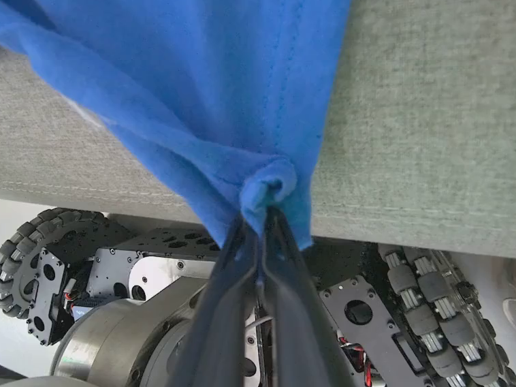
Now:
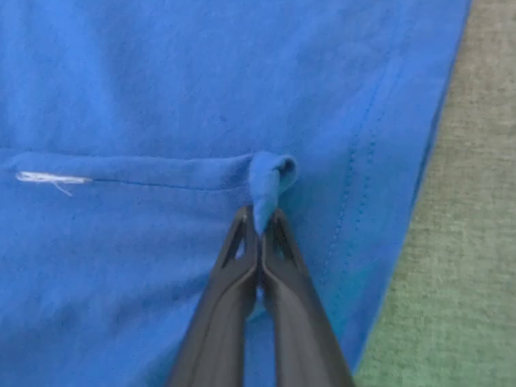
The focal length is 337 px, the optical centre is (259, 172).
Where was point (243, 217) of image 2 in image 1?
moved
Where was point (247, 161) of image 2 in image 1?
moved
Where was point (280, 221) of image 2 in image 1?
on the gripper
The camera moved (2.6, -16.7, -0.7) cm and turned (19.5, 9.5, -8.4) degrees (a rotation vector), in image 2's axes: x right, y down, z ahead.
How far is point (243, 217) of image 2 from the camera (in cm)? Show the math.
Match in image 1: it moved, so can't triangulate
Estimated depth ≈ 9.2 cm
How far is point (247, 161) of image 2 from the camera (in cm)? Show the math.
Match in image 1: it moved, so can't triangulate
Estimated depth ≈ 9.8 cm
